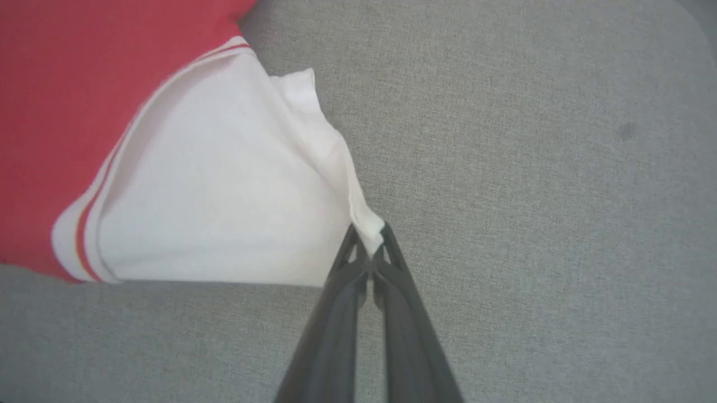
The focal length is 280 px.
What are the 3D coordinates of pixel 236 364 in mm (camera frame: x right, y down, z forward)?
(-79, 105, 174)

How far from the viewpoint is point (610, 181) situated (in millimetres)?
209

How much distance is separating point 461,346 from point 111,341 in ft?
0.77

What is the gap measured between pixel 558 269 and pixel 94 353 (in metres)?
0.33

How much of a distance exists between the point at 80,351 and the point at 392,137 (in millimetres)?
259

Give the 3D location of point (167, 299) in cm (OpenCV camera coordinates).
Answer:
(-12.6, 6.5, 17.7)

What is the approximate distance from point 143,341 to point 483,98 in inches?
11.59

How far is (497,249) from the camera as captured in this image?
194mm

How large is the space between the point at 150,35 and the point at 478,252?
0.958 feet

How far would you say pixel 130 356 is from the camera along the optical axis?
6.85 inches

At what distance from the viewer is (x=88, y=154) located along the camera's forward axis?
18.5cm

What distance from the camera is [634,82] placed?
0.23m

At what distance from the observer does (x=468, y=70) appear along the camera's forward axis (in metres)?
0.21

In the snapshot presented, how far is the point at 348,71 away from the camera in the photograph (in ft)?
0.68

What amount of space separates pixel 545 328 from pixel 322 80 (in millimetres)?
237

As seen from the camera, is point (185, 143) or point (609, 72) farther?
point (609, 72)

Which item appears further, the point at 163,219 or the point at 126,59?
the point at 126,59

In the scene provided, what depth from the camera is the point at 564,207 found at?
7.99 inches

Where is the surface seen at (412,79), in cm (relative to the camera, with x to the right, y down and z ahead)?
(4.0, -9.2, 20.8)

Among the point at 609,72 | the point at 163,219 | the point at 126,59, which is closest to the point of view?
the point at 163,219

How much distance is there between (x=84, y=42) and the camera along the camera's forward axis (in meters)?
0.20

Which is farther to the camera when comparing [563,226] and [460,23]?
[460,23]

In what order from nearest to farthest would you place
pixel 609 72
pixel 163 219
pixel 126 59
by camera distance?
pixel 163 219
pixel 126 59
pixel 609 72
